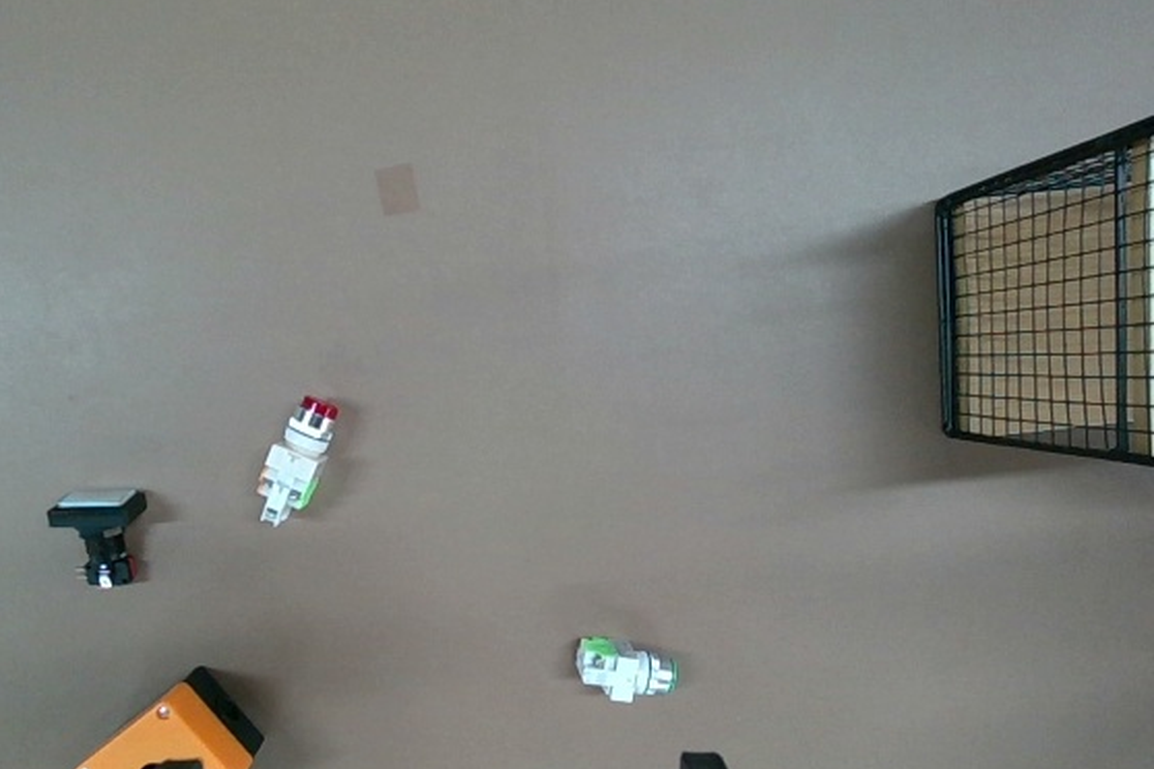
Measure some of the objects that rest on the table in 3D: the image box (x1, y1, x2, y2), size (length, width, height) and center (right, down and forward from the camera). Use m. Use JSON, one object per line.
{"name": "white electrical connector", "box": [259, 397, 339, 525], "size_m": [0.081, 0.033, 0.033], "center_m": [-0.175, 0.046, 0.493]}
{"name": "white electrical connector", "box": [575, 637, 678, 703], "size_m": [0.066, 0.031, 0.034], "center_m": [0.033, 0.187, 0.523]}
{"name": "black plastic part", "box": [184, 666, 265, 757], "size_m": [0.067, 0.012, 0.021], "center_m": [-0.233, 0.216, 0.499]}

